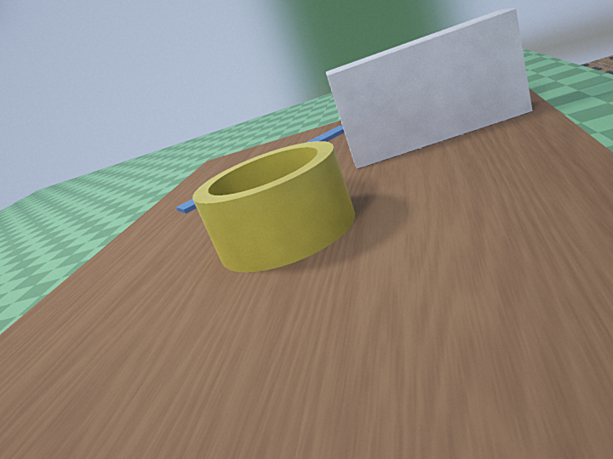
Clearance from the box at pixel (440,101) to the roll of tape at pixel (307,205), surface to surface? 6.4 cm
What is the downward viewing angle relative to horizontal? 21 degrees
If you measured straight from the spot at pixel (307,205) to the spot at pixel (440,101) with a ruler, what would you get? 17.9 cm
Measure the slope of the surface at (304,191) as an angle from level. 90 degrees
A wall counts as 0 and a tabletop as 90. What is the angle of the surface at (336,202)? 0 degrees
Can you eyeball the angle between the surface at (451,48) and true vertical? 0 degrees
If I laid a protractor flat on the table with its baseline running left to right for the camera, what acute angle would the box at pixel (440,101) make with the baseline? 0 degrees
